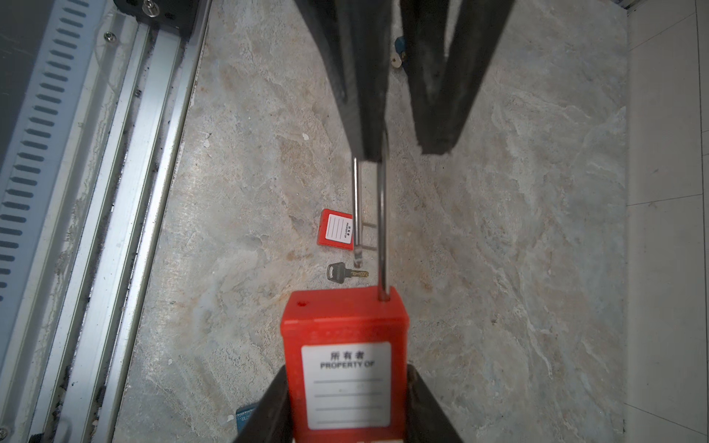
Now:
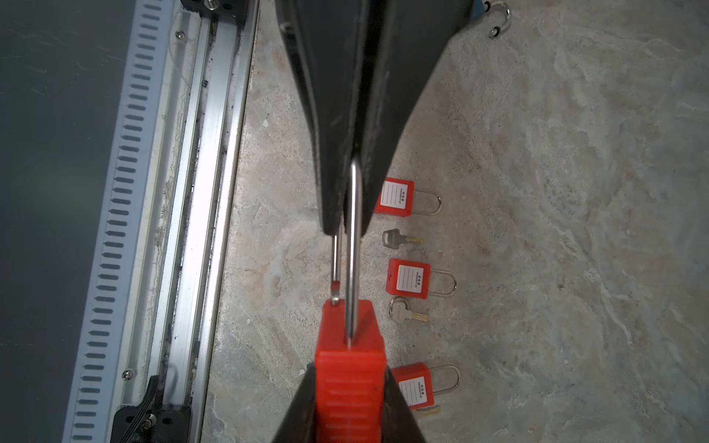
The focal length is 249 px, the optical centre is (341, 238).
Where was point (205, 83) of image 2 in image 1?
[138, 93]
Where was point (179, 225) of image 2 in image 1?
[90, 249]
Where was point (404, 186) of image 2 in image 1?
[350, 220]
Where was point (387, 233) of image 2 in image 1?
[332, 266]
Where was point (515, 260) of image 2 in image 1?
[455, 296]
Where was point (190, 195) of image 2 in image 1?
[109, 215]
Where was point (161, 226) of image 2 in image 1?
[65, 250]
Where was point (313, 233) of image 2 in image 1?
[253, 263]
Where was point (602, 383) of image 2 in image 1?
[527, 413]
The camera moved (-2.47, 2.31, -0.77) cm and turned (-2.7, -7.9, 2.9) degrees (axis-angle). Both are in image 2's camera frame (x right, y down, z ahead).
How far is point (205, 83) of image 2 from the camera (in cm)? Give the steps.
In image 1: (138, 93)
Lens distortion: small, but non-square pixels can throw off triangulation
Depth ~ 29.3 cm
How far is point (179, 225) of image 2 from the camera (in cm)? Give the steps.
In image 1: (90, 249)
Lens distortion: small
Without the rotation = (90, 249) rotated by (2.7, 7.9, -2.9) degrees = (152, 247)
Shift in x = 152 - 179 = -27 px
Pixels from centre = 152 - 341 = -189 px
Depth = (focal length * move right - pixels from centre * move ahead) / shift = (249 * (-2.47) - (-189) * (-0.77)) / (-27) = (-615.03 - 145.53) / (-27) = -760.56 / (-27) = 28.2 cm
